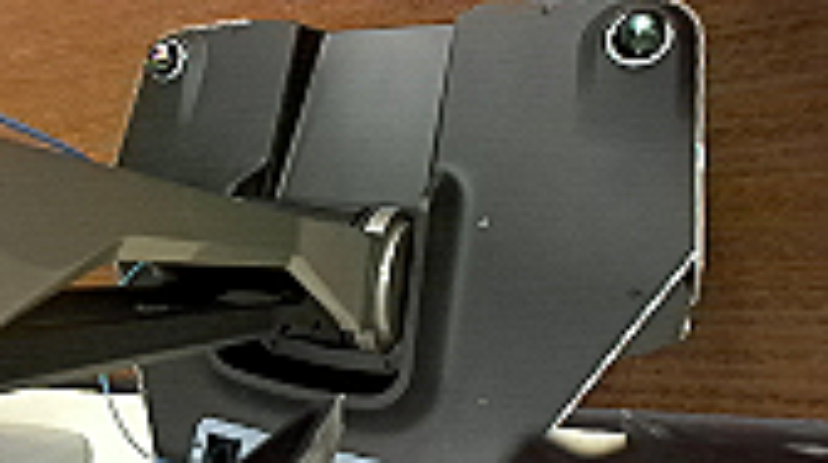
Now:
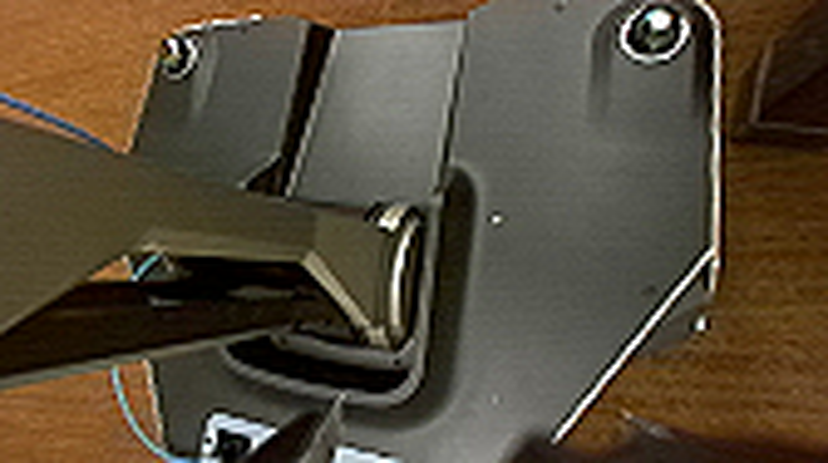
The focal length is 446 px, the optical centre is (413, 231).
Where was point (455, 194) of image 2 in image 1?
[443, 199]
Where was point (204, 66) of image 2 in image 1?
[194, 70]
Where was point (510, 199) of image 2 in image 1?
[497, 204]
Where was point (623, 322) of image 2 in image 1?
[609, 325]
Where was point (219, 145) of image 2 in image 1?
[209, 149]
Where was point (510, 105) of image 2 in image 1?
[497, 110]
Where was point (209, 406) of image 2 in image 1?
[199, 411]
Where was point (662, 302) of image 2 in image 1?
[648, 305]
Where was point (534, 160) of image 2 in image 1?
[522, 164]
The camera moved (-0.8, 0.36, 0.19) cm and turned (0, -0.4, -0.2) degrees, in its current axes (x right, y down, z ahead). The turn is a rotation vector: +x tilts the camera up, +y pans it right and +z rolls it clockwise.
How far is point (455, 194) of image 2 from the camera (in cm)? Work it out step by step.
Same point in image 1: (443, 199)
Lens distortion: small
With the camera's turn undone = (443, 199) rotated by (0, 0.4, 0.2) degrees = (446, 199)
Disparity in x = 446 - 455 = -9 px, too small to triangulate
Estimated depth: about 42.5 cm
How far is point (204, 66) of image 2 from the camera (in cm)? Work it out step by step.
Same point in image 1: (194, 70)
Lens distortion: small
With the camera's turn undone = (194, 70) rotated by (0, 0.4, 0.2) degrees = (198, 70)
Disparity in x = 198 - 204 = -6 px, too small to triangulate
Estimated depth: about 55.9 cm
